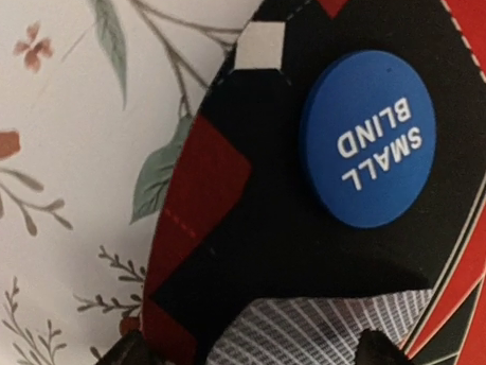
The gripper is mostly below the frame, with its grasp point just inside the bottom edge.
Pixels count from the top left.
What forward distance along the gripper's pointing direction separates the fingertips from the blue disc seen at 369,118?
2.8 centimetres
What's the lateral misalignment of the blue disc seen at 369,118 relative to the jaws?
right by 3.1 centimetres
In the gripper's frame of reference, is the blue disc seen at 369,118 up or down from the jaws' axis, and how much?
up by 5.8 centimetres
